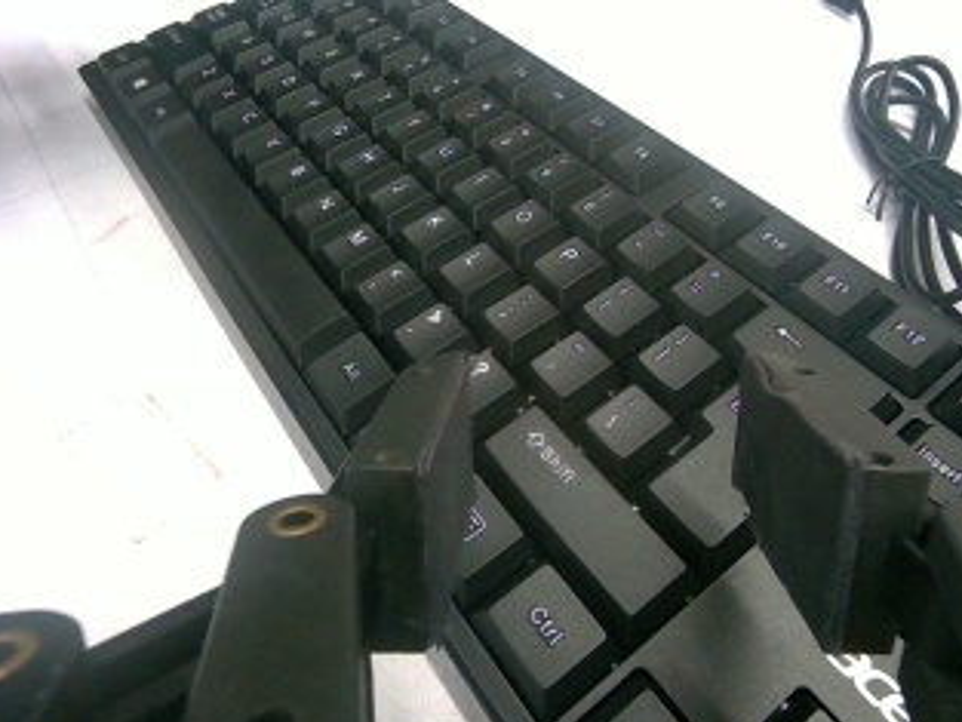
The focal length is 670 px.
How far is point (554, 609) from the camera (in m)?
0.118
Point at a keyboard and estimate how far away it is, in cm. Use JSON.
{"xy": [425, 207], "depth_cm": 18.3}
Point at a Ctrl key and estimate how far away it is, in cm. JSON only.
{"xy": [539, 631], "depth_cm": 11.6}
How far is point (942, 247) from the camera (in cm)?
18.2
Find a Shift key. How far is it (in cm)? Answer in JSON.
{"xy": [631, 576], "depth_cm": 12.1}
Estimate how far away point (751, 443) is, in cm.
9.4
